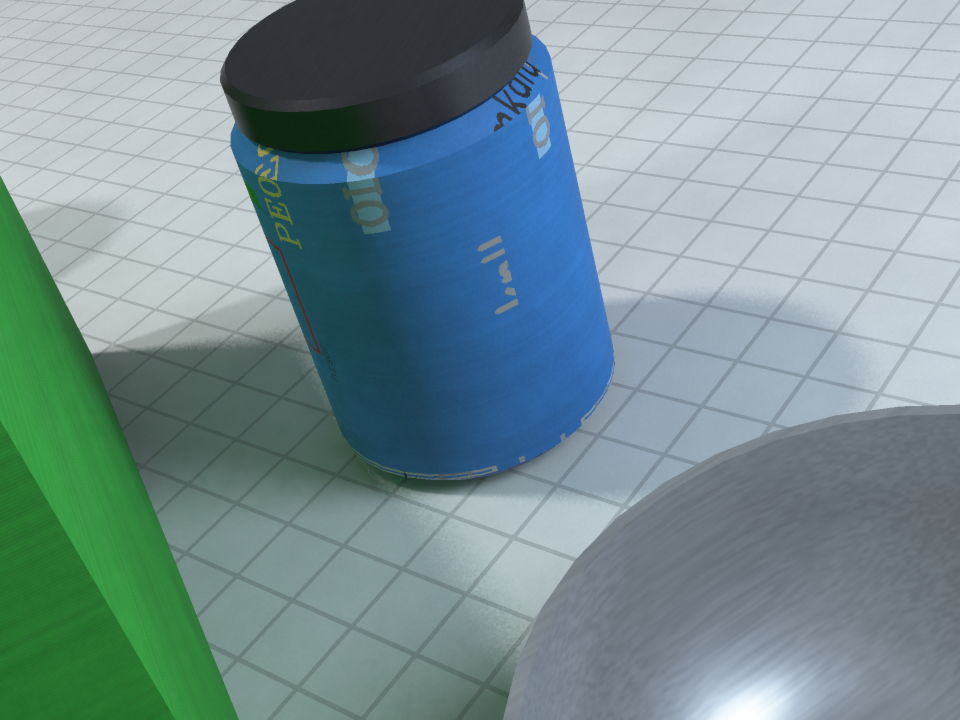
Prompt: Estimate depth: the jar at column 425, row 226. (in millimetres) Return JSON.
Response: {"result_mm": 332}

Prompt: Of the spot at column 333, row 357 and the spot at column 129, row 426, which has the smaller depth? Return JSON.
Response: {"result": "spot at column 333, row 357"}

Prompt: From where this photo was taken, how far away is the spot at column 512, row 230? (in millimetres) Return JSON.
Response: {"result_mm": 342}

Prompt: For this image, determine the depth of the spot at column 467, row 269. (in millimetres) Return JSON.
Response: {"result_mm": 341}

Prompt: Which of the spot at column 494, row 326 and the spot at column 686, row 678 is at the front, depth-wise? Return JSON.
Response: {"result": "spot at column 686, row 678"}

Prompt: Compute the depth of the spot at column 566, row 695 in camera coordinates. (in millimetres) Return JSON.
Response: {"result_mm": 269}

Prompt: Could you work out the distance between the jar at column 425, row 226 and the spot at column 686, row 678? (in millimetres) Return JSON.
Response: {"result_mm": 125}

